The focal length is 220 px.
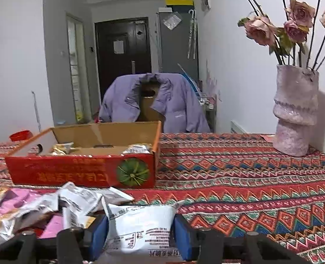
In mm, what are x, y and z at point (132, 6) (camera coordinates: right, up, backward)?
(-566, 2751, -4184)

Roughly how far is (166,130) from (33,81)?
2275 millimetres

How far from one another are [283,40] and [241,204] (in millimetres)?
400

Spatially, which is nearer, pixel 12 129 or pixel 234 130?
pixel 234 130

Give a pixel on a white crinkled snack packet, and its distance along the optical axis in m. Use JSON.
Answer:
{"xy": [139, 230], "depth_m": 0.116}

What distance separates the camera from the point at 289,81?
1.569 feet

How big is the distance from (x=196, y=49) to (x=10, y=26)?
263.3cm

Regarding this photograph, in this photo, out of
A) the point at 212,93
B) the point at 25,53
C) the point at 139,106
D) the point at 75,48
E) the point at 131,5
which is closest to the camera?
the point at 139,106

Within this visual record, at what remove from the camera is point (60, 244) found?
71 millimetres

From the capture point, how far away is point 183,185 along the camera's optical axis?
39.5 centimetres

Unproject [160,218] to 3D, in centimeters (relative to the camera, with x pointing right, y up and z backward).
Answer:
(-0.1, -5.0, -12.1)

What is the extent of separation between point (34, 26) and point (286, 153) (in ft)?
10.04

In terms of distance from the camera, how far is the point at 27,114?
105.15 inches

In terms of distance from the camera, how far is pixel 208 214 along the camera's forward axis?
0.31 metres

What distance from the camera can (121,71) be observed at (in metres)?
4.68

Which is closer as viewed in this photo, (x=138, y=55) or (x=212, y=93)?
(x=212, y=93)

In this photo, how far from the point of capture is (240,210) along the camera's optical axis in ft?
1.04

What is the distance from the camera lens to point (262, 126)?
3.360 ft
